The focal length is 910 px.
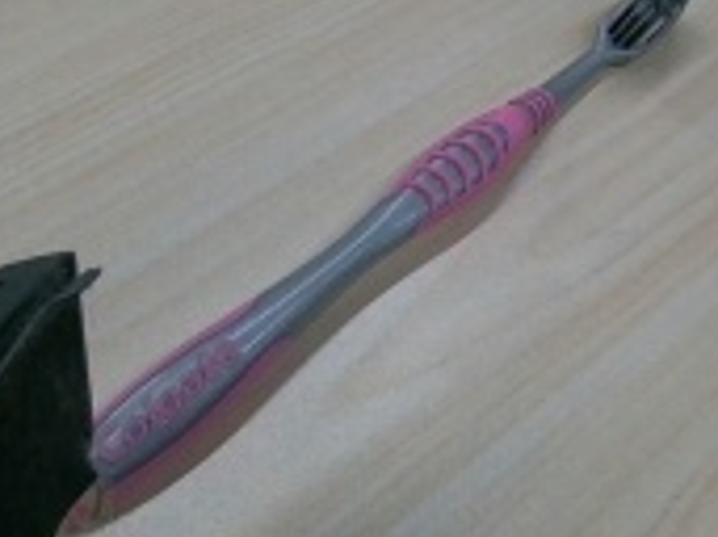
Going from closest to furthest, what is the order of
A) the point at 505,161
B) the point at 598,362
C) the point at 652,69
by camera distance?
the point at 598,362 → the point at 505,161 → the point at 652,69

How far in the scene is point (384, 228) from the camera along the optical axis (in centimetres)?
17.7

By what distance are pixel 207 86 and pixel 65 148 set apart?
33mm

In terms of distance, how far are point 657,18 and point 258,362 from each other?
0.418 feet

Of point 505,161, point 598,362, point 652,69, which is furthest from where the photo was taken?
point 652,69

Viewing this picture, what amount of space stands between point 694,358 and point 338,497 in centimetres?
7.2

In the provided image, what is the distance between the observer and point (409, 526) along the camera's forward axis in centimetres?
14.4

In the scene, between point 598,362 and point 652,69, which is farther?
point 652,69

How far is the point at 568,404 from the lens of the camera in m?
0.16

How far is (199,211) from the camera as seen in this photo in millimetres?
174

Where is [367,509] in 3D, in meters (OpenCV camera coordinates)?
(0.001, 0.038, 0.145)

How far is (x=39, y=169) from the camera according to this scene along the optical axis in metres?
0.17

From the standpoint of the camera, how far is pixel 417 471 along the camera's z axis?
0.15 metres

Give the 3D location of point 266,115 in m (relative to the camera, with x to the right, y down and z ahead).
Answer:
(-0.019, -0.032, 0.191)

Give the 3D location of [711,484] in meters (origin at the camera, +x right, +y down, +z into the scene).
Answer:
(0.060, 0.037, 0.155)

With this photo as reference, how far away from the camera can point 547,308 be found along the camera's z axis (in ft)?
0.56

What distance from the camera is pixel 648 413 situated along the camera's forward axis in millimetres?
162

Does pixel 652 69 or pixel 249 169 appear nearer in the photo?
pixel 249 169

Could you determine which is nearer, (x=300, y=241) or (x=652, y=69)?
(x=300, y=241)

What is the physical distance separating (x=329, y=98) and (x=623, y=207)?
0.217 ft

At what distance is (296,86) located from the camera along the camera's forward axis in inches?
7.73

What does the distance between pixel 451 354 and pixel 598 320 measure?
3.0 cm

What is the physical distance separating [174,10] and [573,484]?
0.13 m
